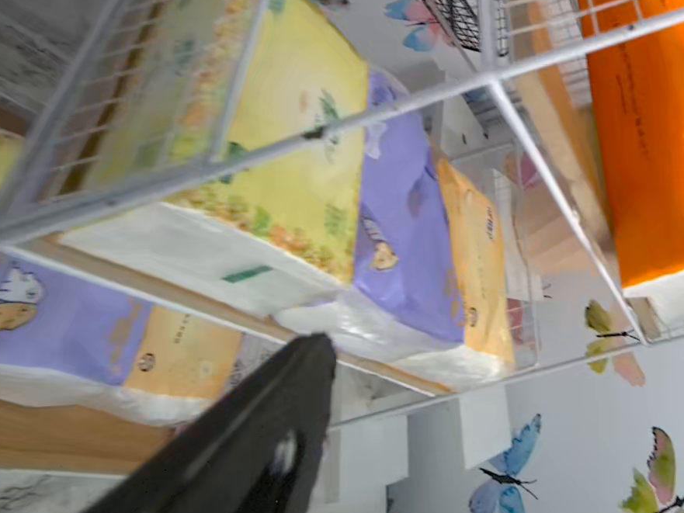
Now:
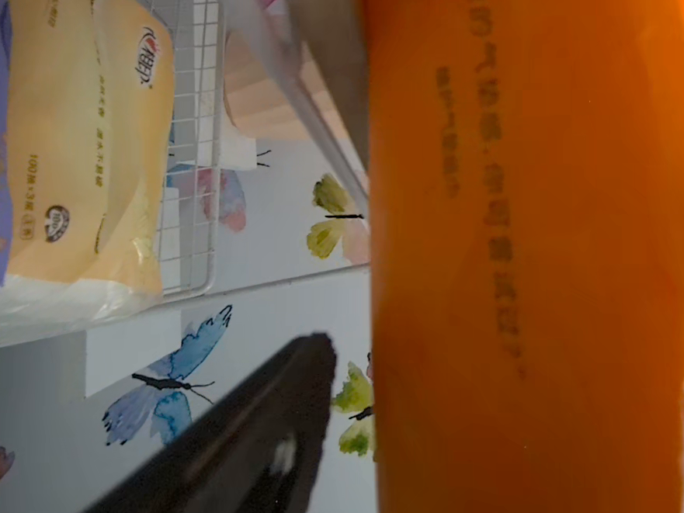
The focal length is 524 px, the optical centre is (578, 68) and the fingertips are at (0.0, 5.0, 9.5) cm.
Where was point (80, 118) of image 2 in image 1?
[473, 261]
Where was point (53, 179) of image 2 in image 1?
[469, 294]
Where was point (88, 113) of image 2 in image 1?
[475, 259]
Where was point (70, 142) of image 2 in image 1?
[471, 275]
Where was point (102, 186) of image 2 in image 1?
[485, 298]
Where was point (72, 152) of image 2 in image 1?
[473, 280]
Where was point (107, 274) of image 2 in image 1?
[491, 350]
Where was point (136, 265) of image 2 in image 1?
[502, 345]
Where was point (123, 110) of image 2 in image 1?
[486, 255]
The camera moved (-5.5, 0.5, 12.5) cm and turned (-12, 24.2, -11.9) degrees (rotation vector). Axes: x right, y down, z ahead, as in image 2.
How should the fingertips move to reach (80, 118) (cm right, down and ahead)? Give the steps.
Match in image 1: (473, 261)
Lens distortion: small
Corrected for the turn = (473, 261) rotated by (12, -24.2, 11.9) degrees = (184, 115)
Parallax in x = 184 - 80 = 104 px
Pixels from centre = 184 - 578 = -394 px
Depth = (focal length * move right - pixels from centre * move ahead) / parallax = (524 * (-5.5) - (-394) * 12.5) / 104 = (-2882 - (-4925)) / 104 = 2043 / 104 = 19.6 cm
Right of the camera ~ -18.7 cm
Down from the camera ~ 1.7 cm
From the fingertips = (right, down, depth) - fingertips = (-18.7, 1.7, 19.6) - (0.0, 5.0, 9.5) = (-18.7, -3.3, 10.1) cm
Between the fingers? no
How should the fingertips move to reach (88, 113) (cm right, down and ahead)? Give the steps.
Match in image 1: (475, 259)
Lens distortion: small
Corrected for the turn = (475, 259) rotated by (12, -24.2, 11.9) degrees = (187, 114)
Parallax in x = 187 - 88 = 99 px
Pixels from centre = 187 - 578 = -391 px
Depth = (focal length * move right - pixels from centre * move ahead) / parallax = (524 * (-5.5) - (-391) * 12.5) / 99 = (-2882 - (-4887.5)) / 99 = 2005.5 / 99 = 20.3 cm
Right of the camera ~ -19.1 cm
Down from the camera ~ 1.6 cm
From the fingertips = (right, down, depth) - fingertips = (-19.1, 1.6, 20.3) - (0.0, 5.0, 9.5) = (-19.1, -3.4, 10.8) cm
Between the fingers? no
